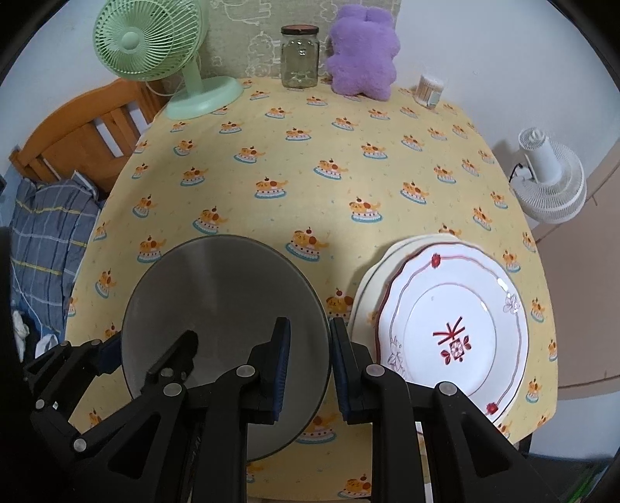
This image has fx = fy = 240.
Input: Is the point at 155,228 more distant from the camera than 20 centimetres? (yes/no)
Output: yes
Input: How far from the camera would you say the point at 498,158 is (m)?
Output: 0.570 metres
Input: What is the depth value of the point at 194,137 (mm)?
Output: 322 millimetres
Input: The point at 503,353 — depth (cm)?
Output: 16.8 centimetres
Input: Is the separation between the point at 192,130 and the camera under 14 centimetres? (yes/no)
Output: no
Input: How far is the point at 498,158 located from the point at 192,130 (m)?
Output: 0.903 metres
